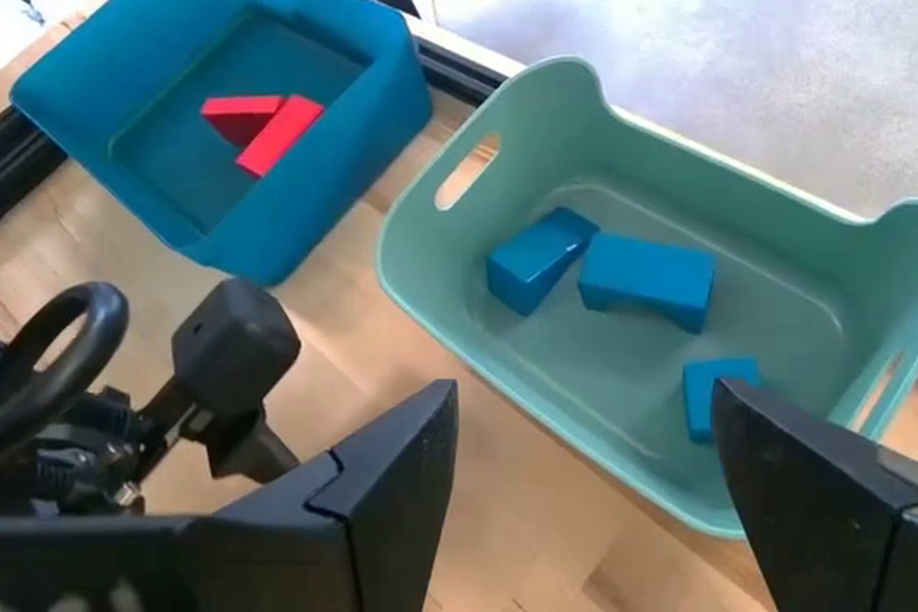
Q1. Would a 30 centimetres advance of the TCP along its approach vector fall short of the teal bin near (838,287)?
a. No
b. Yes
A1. a

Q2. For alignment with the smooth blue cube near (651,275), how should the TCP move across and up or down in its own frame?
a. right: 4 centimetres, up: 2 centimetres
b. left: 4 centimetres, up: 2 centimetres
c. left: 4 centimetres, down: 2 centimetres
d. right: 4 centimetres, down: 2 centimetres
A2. d

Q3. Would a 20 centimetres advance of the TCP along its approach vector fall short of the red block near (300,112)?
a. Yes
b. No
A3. a

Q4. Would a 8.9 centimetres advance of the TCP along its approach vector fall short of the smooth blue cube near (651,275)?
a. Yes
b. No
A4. a

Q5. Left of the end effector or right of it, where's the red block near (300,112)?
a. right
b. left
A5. b

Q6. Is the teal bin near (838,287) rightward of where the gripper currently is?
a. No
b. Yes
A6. b

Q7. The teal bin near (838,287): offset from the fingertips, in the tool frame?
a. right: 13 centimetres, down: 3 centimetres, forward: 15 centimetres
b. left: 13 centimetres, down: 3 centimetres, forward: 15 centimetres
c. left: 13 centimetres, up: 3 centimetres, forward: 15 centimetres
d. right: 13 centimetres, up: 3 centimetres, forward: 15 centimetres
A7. a

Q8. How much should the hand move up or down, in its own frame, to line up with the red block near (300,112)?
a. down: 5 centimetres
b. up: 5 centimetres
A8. b

